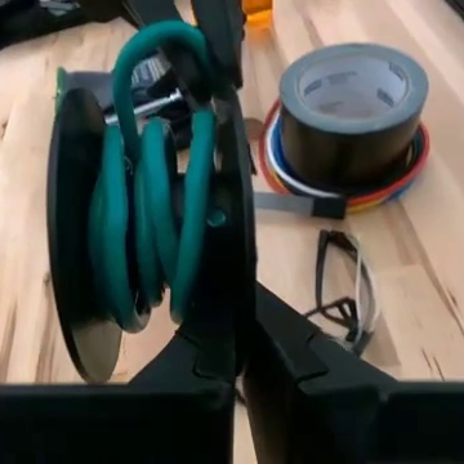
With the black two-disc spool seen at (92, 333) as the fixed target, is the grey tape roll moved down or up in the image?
down
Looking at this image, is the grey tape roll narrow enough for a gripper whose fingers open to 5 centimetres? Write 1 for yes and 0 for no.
0
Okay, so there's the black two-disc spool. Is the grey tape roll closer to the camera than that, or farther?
farther
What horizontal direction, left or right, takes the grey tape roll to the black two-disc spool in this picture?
left
